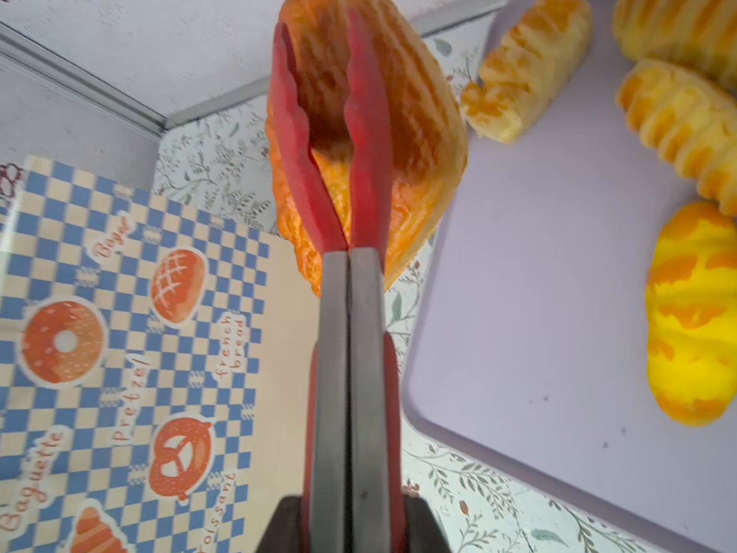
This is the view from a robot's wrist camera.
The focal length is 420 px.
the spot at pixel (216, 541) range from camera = 304 mm
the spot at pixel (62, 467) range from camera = 239 mm
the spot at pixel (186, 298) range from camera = 310 mm
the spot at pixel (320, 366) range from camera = 86 mm
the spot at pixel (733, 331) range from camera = 239 mm
